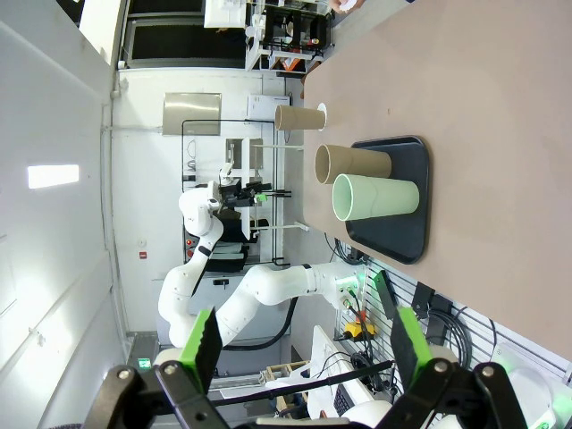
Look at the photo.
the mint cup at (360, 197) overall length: 174 mm
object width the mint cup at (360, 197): 72 mm
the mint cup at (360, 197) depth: 550 mm
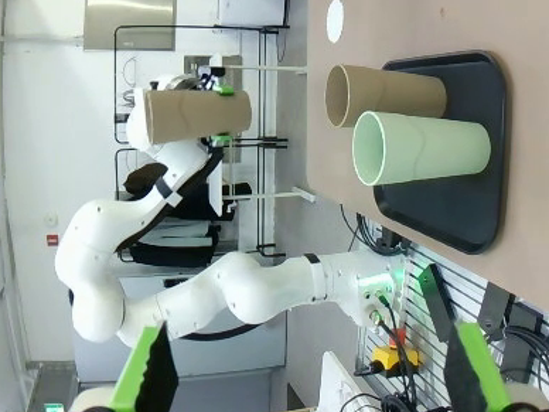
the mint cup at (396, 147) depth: 549 mm
